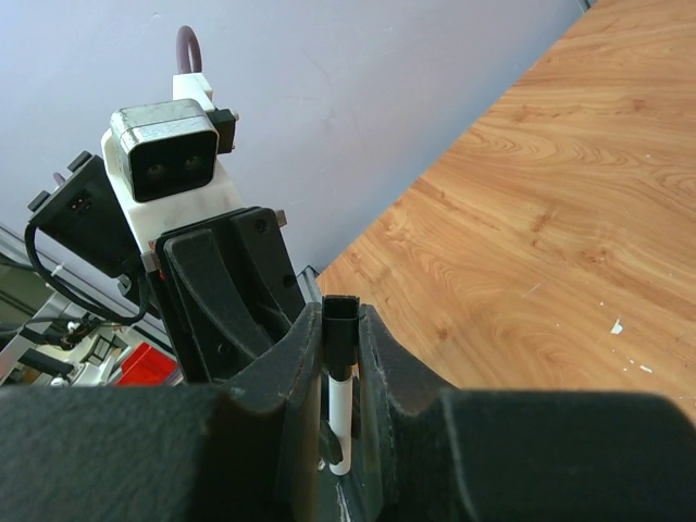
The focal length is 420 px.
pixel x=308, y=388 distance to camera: 3 inches.
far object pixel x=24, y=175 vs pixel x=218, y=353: Pixel x=24, y=175.
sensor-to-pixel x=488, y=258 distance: 20 inches.
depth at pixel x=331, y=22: 27 inches.
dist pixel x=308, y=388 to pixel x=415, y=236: 23 inches.
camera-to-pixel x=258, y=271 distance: 8 inches.
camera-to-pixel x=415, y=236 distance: 25 inches.
